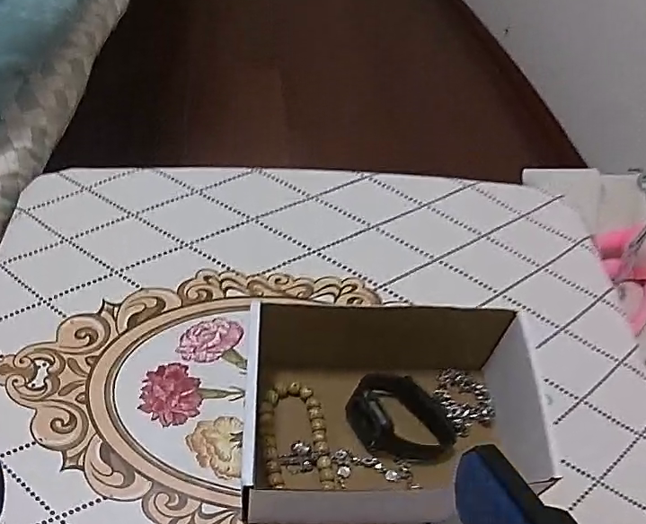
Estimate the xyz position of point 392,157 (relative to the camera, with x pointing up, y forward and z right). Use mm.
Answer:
(249, 1302, 170)

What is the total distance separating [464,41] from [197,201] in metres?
1.65

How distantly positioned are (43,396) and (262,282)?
0.620ft

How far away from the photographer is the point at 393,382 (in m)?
0.36

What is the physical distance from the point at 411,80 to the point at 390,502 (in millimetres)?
1467

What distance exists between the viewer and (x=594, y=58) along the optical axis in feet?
3.82

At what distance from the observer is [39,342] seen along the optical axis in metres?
0.37

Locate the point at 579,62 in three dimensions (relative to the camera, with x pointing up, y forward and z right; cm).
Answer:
(49.9, 122.6, 66.6)

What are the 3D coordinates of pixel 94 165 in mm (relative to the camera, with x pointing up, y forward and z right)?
(226, 1165, -512)

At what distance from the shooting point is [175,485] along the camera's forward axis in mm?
315

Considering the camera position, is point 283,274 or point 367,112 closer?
point 283,274

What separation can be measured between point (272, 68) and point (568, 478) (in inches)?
55.35

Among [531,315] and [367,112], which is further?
[367,112]

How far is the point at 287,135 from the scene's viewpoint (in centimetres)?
130.9

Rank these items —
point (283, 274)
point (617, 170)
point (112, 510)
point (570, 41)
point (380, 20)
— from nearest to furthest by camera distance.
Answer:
point (112, 510), point (283, 274), point (617, 170), point (570, 41), point (380, 20)

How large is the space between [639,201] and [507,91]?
0.78 meters

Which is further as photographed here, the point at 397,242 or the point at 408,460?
the point at 397,242

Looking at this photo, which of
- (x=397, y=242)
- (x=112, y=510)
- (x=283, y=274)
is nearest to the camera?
(x=112, y=510)

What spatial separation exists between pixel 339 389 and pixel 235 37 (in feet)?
5.01

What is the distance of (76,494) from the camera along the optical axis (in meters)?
0.30

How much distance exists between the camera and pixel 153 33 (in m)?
1.63

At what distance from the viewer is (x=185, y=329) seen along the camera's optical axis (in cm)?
39.3

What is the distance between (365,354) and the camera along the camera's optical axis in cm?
37.5
